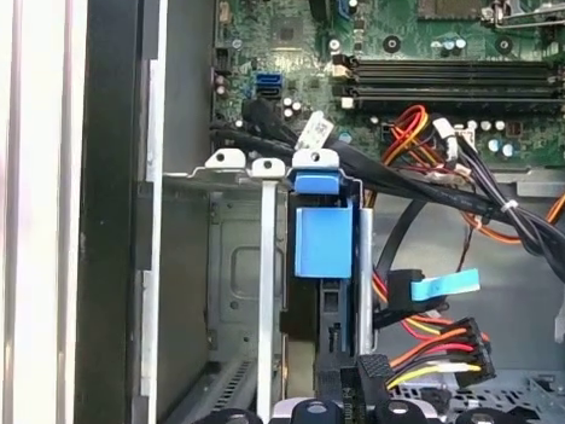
* **the blue carrier at column 321, row 226 camera range:** 7.1 inches.
* **camera distance the spot at column 494, row 398 minus the blue-tabbed connector at column 443, row 286:** 5.3 inches.
* **closest between the spot at column 222, row 305 and the spot at column 114, row 44:** The spot at column 114, row 44.
* **which farther the spot at column 184, row 410 vs the spot at column 430, row 27:** The spot at column 430, row 27.
* **direct distance the blue-tabbed connector at column 443, row 286–the blue carrier at column 321, row 226:** 1.9 inches.
* **distance camera to the spot at column 175, row 234:** 10.6 inches.
